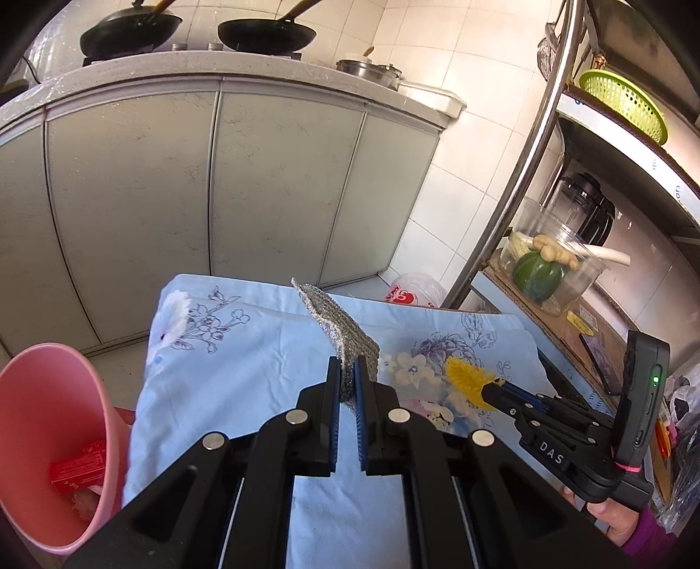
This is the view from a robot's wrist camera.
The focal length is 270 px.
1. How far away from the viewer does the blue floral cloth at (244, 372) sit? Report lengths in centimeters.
22.8
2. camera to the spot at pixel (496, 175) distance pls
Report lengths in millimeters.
723
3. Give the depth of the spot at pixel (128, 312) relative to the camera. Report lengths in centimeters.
55.6
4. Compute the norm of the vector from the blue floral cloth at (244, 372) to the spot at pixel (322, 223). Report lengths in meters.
0.652
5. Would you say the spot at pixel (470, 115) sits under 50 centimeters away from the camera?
No.
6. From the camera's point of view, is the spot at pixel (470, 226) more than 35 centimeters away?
Yes.
